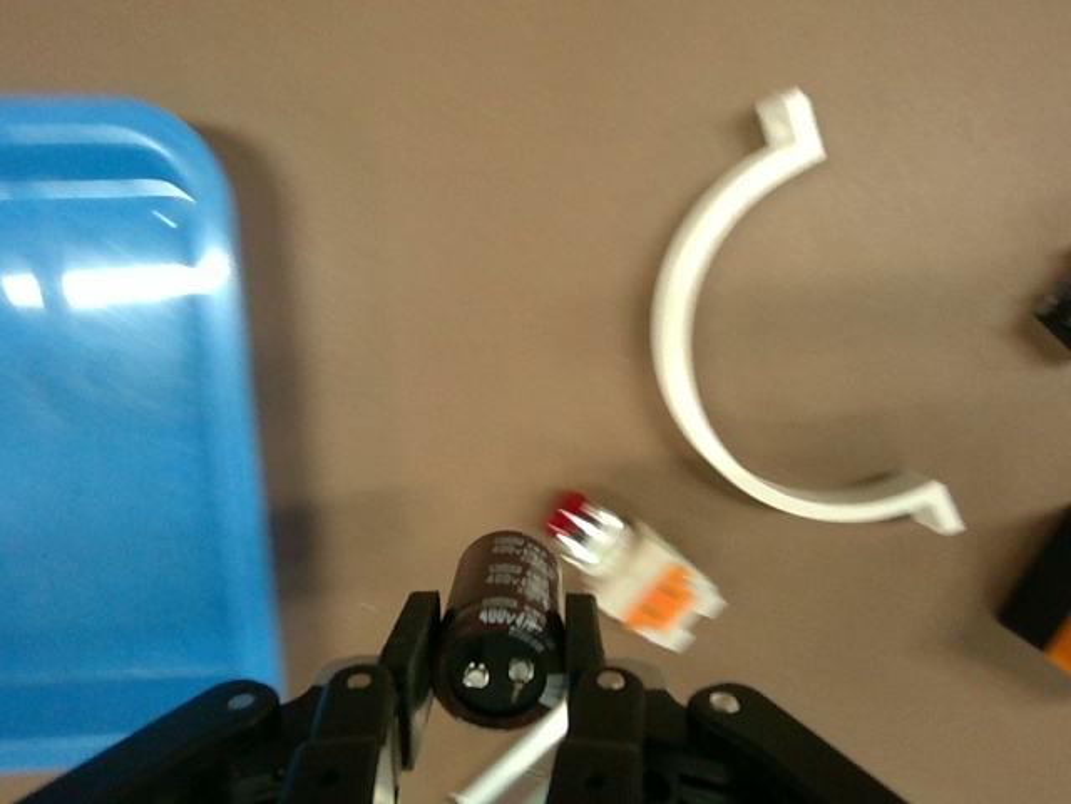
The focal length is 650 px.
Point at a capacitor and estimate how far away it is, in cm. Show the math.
Location: (502, 628)
Edges: (442, 630), (563, 630)
Size in the image = 563 − 442 = 121 px
Actual size ≈ 2.6 cm
Depth = focal length × actual size / size in the image = 650 × 2.6 / 121 = 14.0 cm
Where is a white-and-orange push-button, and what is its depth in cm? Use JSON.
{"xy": [645, 587], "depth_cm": 27.2}
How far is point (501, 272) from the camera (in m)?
0.274
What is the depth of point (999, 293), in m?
0.287
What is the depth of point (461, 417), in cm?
28.5
